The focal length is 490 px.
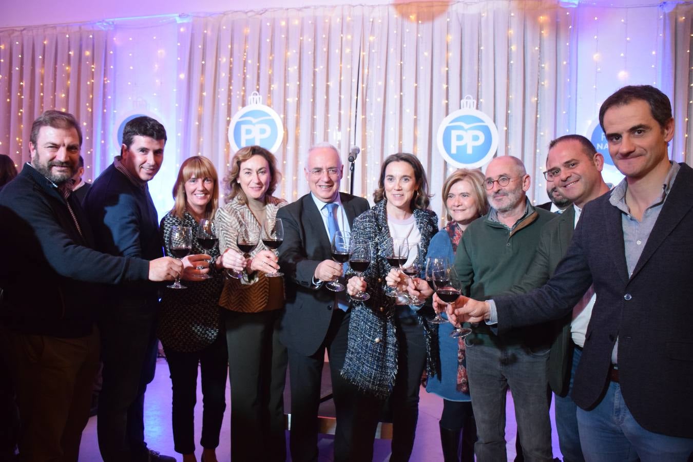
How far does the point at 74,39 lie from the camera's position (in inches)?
247

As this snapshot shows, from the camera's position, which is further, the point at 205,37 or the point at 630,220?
the point at 205,37

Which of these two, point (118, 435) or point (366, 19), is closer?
point (118, 435)

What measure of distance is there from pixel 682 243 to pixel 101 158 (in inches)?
255

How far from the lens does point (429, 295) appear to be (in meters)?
2.27

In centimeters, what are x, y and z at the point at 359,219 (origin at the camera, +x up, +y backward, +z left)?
(6, -270, -7)

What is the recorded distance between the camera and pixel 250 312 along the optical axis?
2.70m

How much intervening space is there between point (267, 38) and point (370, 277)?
4.26 m

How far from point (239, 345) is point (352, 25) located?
431 centimetres

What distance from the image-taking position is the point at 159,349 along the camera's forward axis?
5.68 metres

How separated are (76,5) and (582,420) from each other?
23.9 ft

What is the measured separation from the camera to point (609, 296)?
1625mm

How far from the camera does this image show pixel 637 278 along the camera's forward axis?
5.00 ft

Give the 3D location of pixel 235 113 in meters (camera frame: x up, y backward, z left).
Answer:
(1.43, -5.95, 1.35)

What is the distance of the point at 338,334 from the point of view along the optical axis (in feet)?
8.90

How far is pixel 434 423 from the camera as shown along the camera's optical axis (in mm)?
3818

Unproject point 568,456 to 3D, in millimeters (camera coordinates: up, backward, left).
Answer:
(-1025, -2219, -1009)

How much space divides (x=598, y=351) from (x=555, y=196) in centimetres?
173

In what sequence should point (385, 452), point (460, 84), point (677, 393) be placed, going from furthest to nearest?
point (460, 84) > point (385, 452) > point (677, 393)

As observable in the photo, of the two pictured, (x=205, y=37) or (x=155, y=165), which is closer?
(x=155, y=165)

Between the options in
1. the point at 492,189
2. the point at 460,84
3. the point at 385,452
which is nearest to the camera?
the point at 492,189

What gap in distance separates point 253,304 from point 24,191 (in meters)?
1.20

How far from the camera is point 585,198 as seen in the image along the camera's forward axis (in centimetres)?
229
